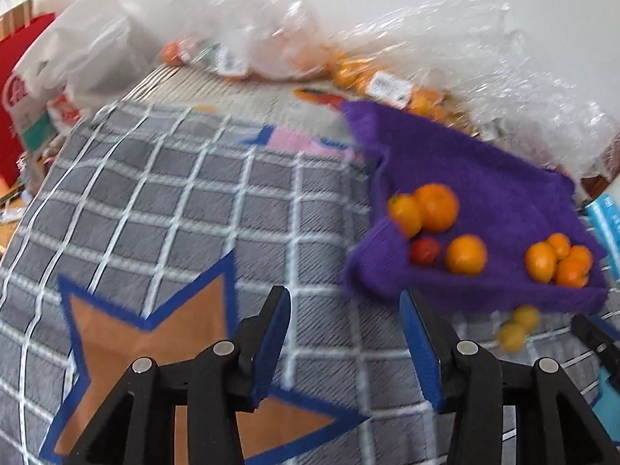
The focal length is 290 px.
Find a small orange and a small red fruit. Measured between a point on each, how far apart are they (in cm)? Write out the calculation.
Small orange: pixel (436, 198), depth ~ 21.7 cm
Small red fruit: pixel (425, 249), depth ~ 19.6 cm
Offset in the image plane ~ 4.0 cm
Depth offset = 21.7 - 19.6 = 2.1 cm
Distance = sqrt(offset in the image plane**2 + depth offset**2) = sqrt(4.0**2 + 2.1**2) = 4.5 cm
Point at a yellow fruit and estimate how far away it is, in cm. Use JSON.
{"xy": [539, 257], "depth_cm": 23.4}
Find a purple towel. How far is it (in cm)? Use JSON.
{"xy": [513, 205], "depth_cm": 31.3}
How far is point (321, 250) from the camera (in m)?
0.189
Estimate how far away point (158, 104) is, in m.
0.229
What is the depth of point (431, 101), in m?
0.353
